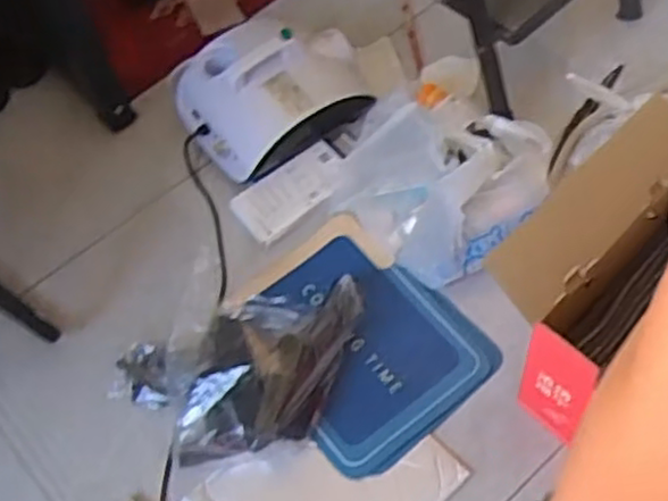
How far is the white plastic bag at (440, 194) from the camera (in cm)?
132.4
